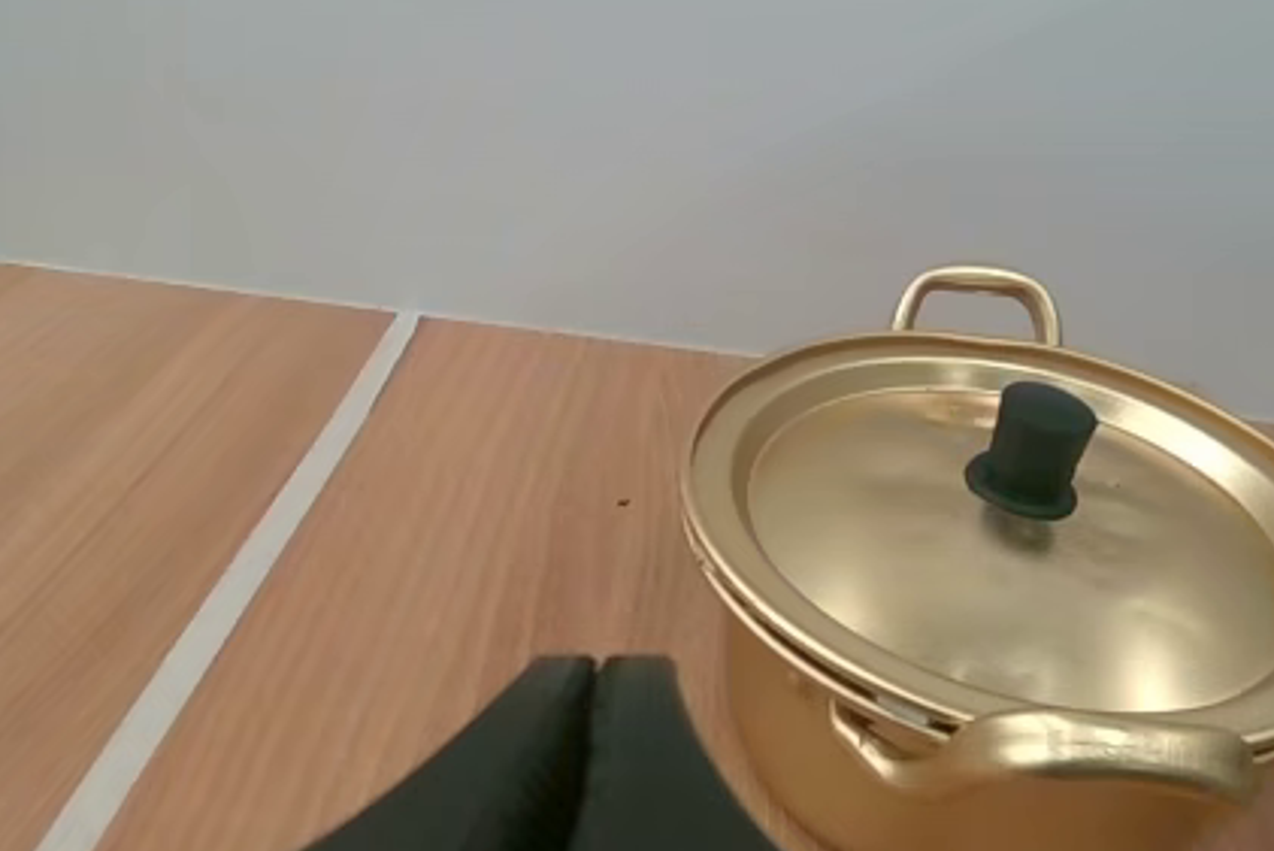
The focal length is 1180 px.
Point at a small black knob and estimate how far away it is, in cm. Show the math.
Pixel: (1042, 434)
Endpoints: (1010, 509), (1067, 391)
Span in pixels = sqrt((1067 - 1010)**2 + (509 - 391)**2) = 131 px
True span ~ 3.1 cm
Distance = focal length * true span / span in pixels = 1180 * 3.1 / 131 = 27.9 cm
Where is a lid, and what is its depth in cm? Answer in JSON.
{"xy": [988, 525], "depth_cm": 27.3}
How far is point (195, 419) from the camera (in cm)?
41.3
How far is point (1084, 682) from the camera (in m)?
0.235
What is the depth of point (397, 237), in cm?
48.1
